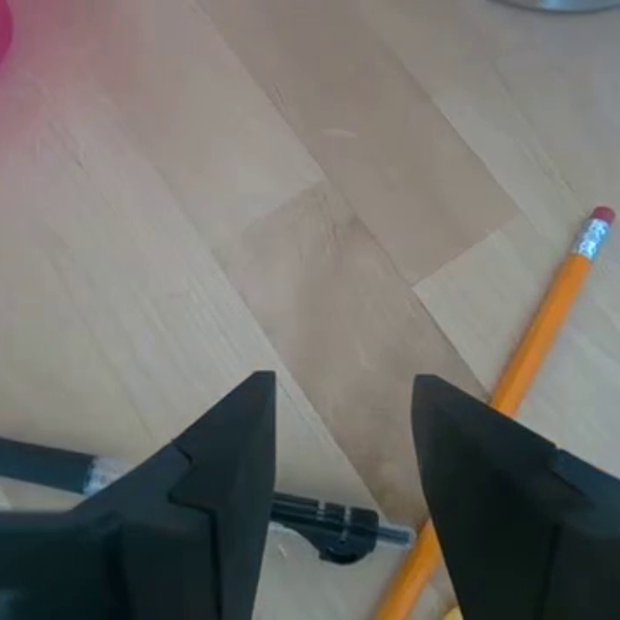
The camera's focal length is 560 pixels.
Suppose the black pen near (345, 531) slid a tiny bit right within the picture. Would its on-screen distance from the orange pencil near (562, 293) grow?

no

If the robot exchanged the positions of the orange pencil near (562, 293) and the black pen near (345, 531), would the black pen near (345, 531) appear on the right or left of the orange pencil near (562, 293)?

right

